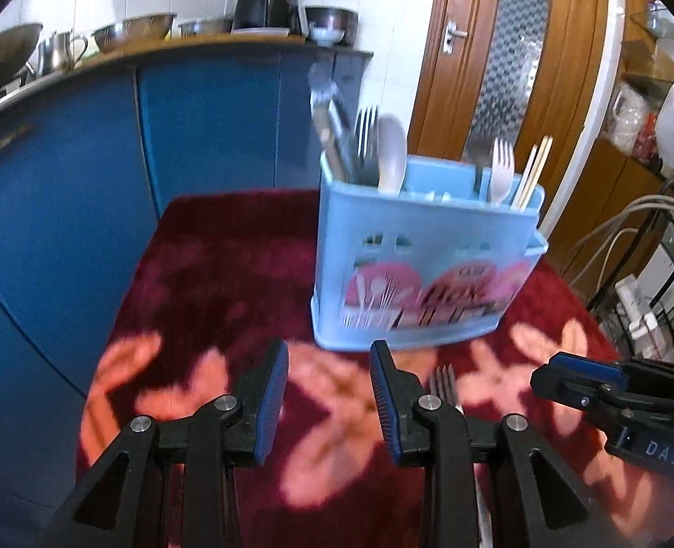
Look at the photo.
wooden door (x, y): (x=510, y=51)
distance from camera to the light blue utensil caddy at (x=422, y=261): 7.0 inches
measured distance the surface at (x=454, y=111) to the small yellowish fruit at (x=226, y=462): small yellowish fruit not visible
